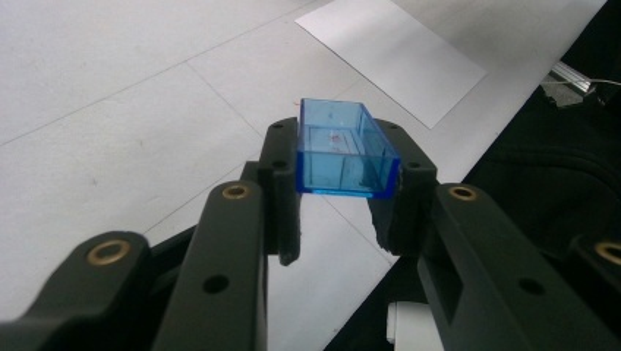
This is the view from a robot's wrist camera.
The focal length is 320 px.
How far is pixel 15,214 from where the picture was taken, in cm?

16.2 centimeters

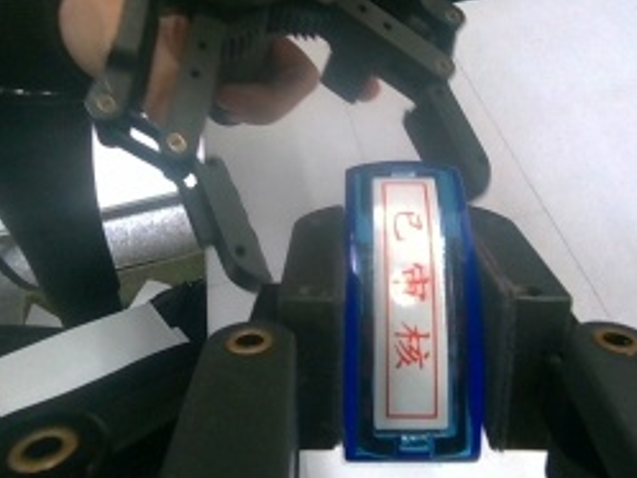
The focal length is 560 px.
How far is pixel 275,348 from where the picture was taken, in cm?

6.8 centimeters

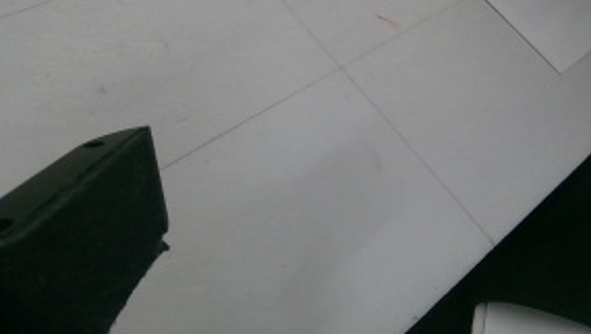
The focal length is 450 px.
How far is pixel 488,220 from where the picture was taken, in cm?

19.2 centimeters

